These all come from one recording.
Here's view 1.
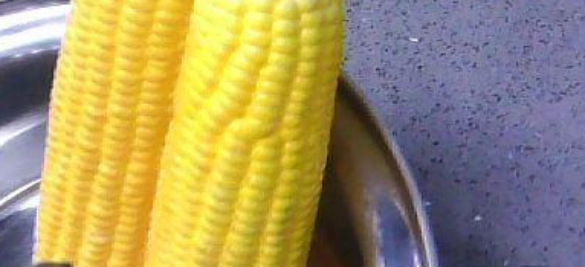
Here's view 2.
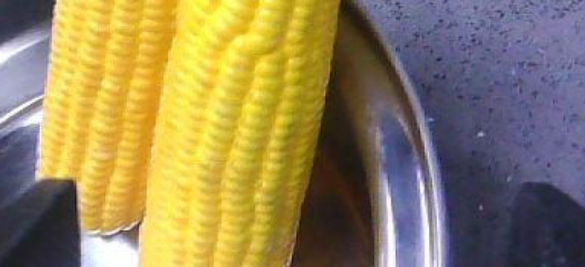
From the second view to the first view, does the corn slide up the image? no
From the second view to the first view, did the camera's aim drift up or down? up
